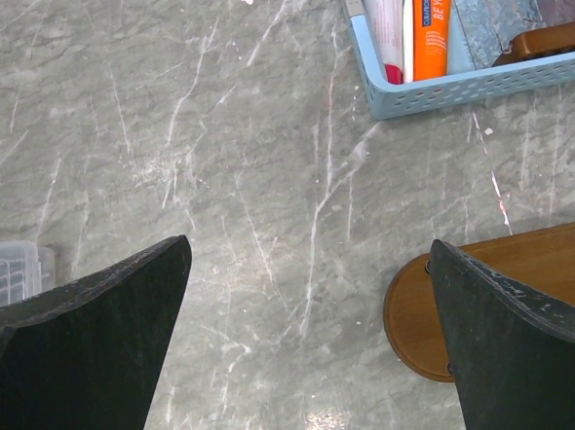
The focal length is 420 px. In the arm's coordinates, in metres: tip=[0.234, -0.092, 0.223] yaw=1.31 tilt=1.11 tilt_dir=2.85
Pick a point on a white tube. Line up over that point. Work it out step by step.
White tube: pixel (388, 36)
Going straight down, the gripper lands at: (303, 275)
Gap right in the image ≈ 0.070 m
Gap up in the image ≈ 0.207 m
Image right, in the arm's axes = (cos(yaw), sin(yaw)) = (cos(1.31), sin(1.31)) = (0.258, 0.966)
Image up, in the arm's axes = (-sin(yaw), cos(yaw)) = (-0.966, 0.258)
Move = gap right * image right + gap up * image up = 0.070 * (0.258, 0.966) + 0.207 * (-0.966, 0.258) = (-0.182, 0.121) m
New position = tip + move = (0.234, -0.092) + (-0.182, 0.121) = (0.052, 0.029) m
Distance to move = sqrt((-0.182)^2 + 0.121^2) = 0.219 m
Already lined up (within 0.02 m)? 0.219 >= 0.02, so no
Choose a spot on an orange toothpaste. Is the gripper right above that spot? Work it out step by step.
Orange toothpaste: pixel (437, 2)
Going straight down, the gripper lands at: (303, 275)
Gap right in the image ≈ 0.117 m
Gap up in the image ≈ 0.245 m
Image right, in the arm's axes = (cos(yaw), sin(yaw)) = (cos(1.31), sin(1.31)) = (0.258, 0.966)
Image up, in the arm's axes = (-sin(yaw), cos(yaw)) = (-0.966, 0.258)
Move = gap right * image right + gap up * image up = 0.117 * (0.258, 0.966) + 0.245 * (-0.966, 0.258) = (-0.206, 0.176) m
New position = tip + move = (0.234, -0.092) + (-0.206, 0.176) = (0.028, 0.084) m
Distance to move = sqrt((-0.206)^2 + 0.176^2) = 0.271 m
Lined up (within 0.02 m)? 0.271 >= 0.02, so no
